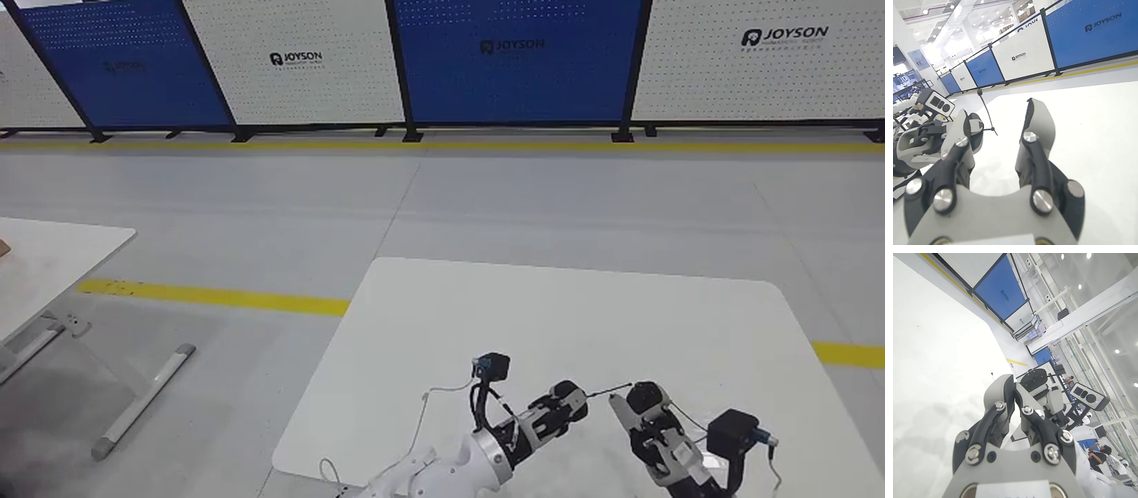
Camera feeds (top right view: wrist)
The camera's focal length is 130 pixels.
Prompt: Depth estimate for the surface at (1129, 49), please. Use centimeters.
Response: 153.5 cm.

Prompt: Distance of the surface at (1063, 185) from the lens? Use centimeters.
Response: Close to 7.5 cm.

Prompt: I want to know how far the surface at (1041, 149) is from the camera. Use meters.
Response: Maybe 0.084 m.

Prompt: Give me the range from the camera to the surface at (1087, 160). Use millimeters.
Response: It's about 275 mm away.

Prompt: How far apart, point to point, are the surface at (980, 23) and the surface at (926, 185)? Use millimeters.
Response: Roughly 6334 mm in a straight line.

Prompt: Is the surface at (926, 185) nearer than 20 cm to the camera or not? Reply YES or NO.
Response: YES

